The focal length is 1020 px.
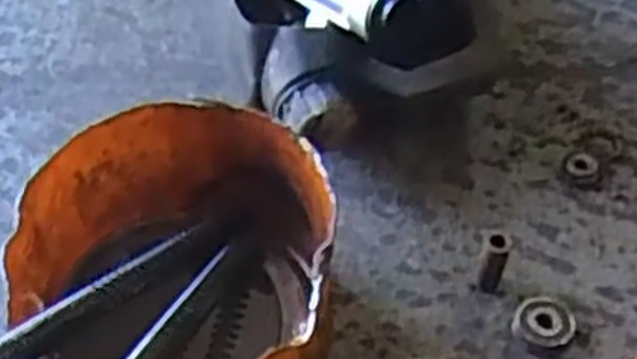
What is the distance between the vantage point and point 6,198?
0.687 meters

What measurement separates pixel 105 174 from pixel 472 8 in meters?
0.268

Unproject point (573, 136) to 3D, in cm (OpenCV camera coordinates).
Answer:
(17.3, -2.9, 72.6)

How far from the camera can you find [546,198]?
0.696 m

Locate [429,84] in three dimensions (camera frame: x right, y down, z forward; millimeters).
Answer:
(71, -61, 676)

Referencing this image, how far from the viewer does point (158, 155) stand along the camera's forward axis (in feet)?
2.050

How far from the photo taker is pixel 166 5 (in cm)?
80.6

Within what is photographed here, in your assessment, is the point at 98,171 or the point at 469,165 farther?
the point at 469,165

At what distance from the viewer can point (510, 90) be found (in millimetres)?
754

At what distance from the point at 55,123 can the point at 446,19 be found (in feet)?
0.932

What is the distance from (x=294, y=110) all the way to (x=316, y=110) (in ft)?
0.053

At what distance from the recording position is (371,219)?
2.232ft

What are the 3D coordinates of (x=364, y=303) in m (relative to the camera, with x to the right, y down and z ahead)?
(0.028, 0.077, 0.641)

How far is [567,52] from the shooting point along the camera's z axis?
0.782 meters

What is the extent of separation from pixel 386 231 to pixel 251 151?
0.113 metres

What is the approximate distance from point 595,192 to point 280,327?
0.764ft

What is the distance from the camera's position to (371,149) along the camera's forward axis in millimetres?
719

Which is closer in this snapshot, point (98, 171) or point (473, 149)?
point (98, 171)

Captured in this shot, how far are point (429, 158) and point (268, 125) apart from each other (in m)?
0.162

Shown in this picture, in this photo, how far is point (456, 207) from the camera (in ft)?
2.264
